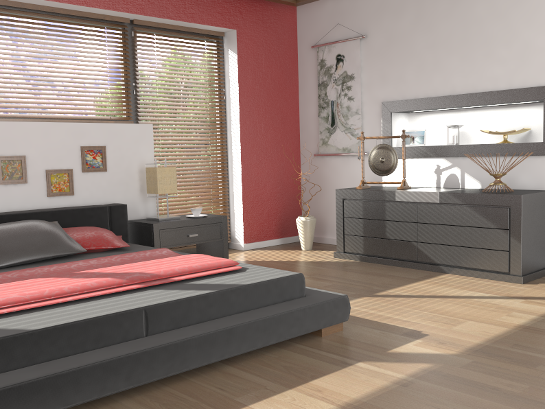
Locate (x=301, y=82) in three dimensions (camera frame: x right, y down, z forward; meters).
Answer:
(0.30, -1.27, 6.30)

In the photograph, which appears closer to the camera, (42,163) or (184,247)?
(42,163)

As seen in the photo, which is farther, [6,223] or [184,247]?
[184,247]

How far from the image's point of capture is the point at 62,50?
487 cm

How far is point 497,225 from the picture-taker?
4.18 meters

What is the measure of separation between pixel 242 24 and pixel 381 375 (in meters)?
4.19

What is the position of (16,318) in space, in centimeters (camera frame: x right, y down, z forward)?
(-99, 44, 240)

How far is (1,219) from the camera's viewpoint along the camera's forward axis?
4.17 m

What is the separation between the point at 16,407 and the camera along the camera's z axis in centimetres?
203

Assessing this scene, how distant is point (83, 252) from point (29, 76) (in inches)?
64.6

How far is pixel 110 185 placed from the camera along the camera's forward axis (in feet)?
16.0

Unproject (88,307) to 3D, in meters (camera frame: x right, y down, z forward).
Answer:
(-0.76, 0.43, 2.55)

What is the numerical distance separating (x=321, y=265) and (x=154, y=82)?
2.18 metres

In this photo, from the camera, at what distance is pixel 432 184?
17.1 ft

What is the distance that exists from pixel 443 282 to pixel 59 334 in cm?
276

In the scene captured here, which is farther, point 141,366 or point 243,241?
point 243,241

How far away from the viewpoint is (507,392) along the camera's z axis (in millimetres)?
2259

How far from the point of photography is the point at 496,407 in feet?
7.00

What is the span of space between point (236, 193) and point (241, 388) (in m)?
3.66

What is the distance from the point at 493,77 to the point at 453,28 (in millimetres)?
561

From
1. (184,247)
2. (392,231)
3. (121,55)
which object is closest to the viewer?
(392,231)

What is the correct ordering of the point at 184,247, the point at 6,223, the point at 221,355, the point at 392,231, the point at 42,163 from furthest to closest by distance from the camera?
1. the point at 184,247
2. the point at 392,231
3. the point at 42,163
4. the point at 6,223
5. the point at 221,355

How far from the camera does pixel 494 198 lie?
4184 mm
